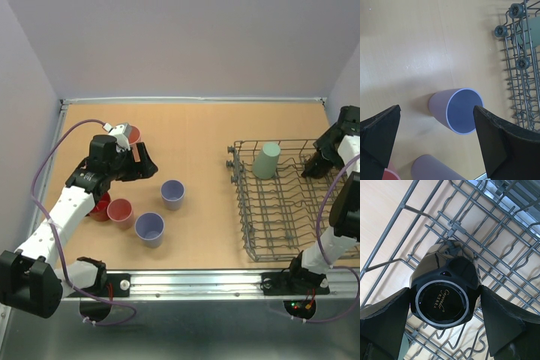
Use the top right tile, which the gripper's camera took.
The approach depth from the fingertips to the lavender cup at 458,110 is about 8.4 centimetres.
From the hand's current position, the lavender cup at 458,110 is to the right.
